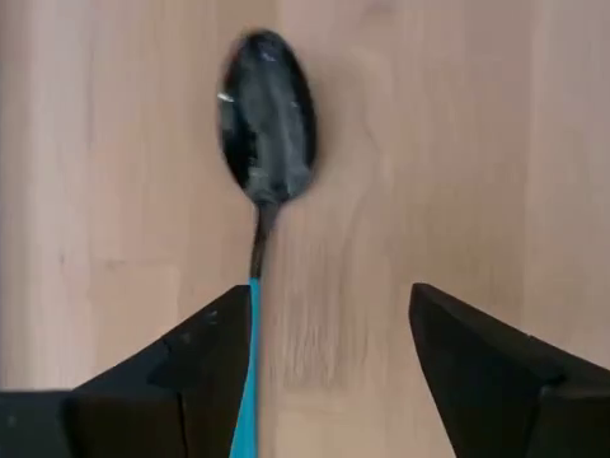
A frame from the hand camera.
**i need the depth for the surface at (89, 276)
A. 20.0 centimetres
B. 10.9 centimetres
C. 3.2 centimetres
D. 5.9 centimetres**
A

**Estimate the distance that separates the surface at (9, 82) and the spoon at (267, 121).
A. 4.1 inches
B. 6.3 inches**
B

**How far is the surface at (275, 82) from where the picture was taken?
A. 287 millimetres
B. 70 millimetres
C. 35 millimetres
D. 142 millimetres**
D

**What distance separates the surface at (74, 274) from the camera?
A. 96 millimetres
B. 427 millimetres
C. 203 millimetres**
C

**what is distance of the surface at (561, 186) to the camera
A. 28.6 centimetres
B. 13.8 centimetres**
B

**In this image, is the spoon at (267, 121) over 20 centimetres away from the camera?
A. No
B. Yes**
A

